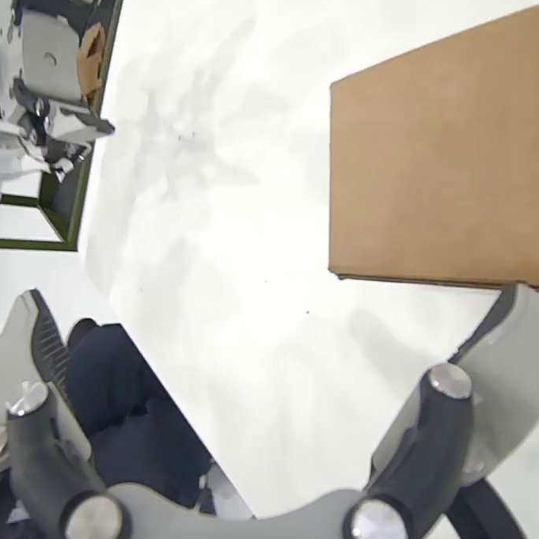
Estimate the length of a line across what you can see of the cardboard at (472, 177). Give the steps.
Physical size ≈ 8.1 cm
Opposite edges: (472, 28), (472, 284)
Size in pixels = 284 − 28 = 256 px
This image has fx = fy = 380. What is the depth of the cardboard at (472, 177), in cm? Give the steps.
Distance = focal length × physical size ÷ size in pixels = 380 × 8.1 ÷ 256 = 12.0 cm
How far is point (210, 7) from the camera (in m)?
0.34
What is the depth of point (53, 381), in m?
0.09
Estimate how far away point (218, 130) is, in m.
0.33
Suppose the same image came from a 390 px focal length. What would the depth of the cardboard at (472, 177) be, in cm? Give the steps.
Distance = focal length × physical size ÷ size in pixels = 390 × 8.1 ÷ 256 = 12.3 cm
